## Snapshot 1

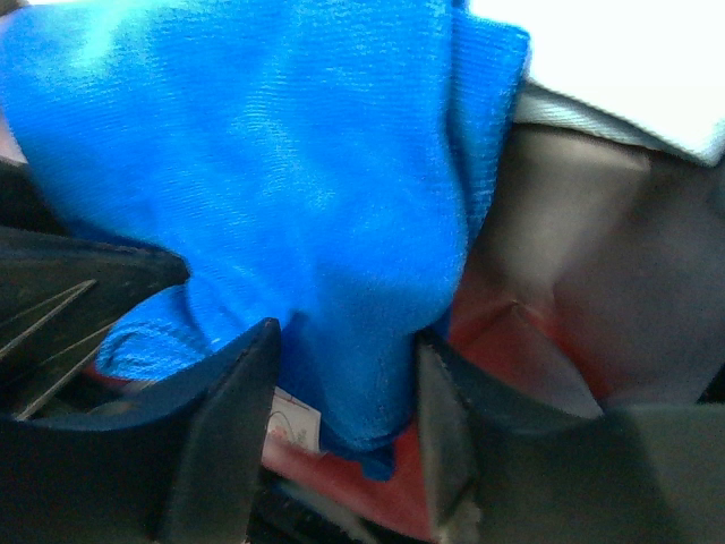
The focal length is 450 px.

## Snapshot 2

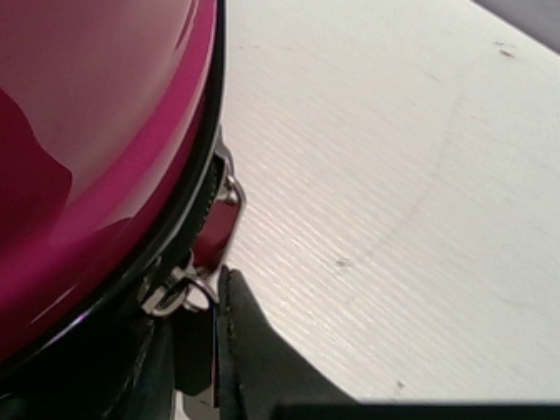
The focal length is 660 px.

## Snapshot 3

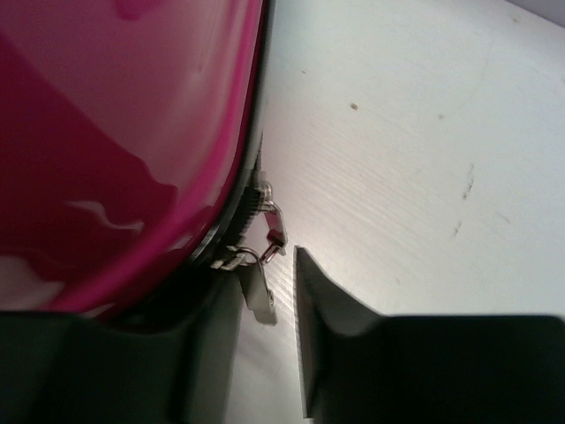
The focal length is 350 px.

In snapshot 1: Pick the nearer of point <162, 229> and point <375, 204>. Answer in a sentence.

Comparing point <162, 229> with point <375, 204>, the nearer to the camera is point <375, 204>.

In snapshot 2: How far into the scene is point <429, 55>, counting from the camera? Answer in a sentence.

Looking through the camera, point <429, 55> is about 326 millimetres away.

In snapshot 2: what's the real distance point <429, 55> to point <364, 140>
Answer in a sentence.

Point <429, 55> and point <364, 140> are 68 millimetres apart.

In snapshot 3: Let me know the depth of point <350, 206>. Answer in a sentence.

Relative to the camera, point <350, 206> sits at a depth of 254 millimetres.

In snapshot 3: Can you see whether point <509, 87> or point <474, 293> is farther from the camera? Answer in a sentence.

Between point <509, 87> and point <474, 293>, the more distant from the lens is point <509, 87>.

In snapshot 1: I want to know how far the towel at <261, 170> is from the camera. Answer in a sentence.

The camera sees the towel at <261, 170> at a depth of 126 millimetres.

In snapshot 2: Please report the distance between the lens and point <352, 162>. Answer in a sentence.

The camera is separated from point <352, 162> by 282 millimetres.

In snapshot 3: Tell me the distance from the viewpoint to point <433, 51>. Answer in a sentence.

The camera sees point <433, 51> at a depth of 320 millimetres.

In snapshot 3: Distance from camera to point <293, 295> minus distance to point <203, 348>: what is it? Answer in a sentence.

The extra depth of point <293, 295> over point <203, 348> is 151 millimetres.

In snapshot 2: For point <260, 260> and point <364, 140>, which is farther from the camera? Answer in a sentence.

Comparing point <364, 140> and point <260, 260>, the more distant object is point <364, 140>.

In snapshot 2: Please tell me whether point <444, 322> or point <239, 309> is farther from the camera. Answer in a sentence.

Of point <444, 322> and point <239, 309>, the camera is farther from point <444, 322>.

